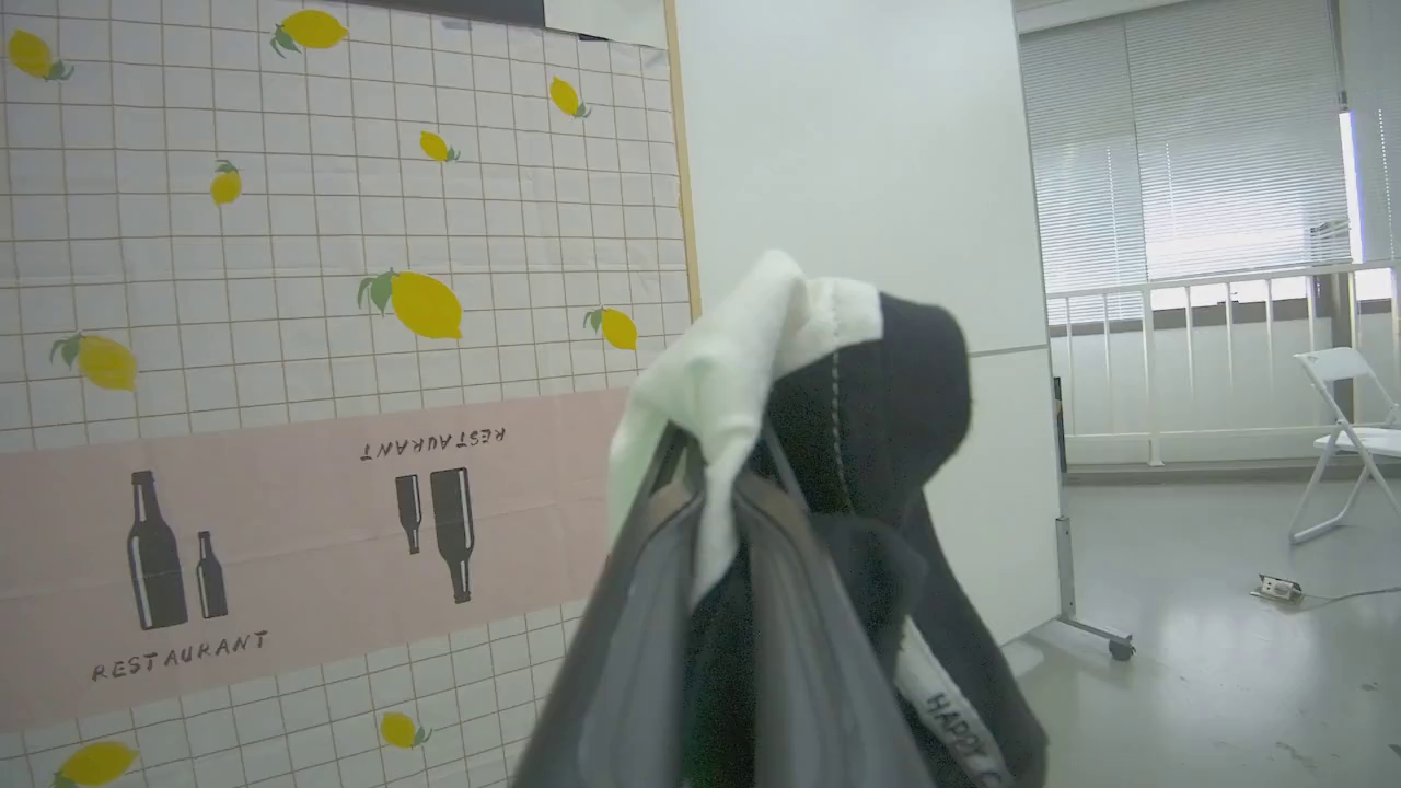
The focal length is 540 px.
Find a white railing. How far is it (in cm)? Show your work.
Pixel: (1189, 386)
Endpoints: (1220, 274), (1238, 458)
Span in the image = sqrt((1238 - 1220)^2 + (458 - 274)^2) = 185 px
True span ≈ 105.5 cm
Depth = focal length * true span / span in the image = 540 * 105.5 / 185 = 307.9 cm
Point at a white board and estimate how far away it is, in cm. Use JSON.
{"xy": [854, 96], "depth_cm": 114.8}
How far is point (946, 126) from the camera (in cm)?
130.0
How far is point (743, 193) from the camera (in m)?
0.994
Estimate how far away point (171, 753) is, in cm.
56.7
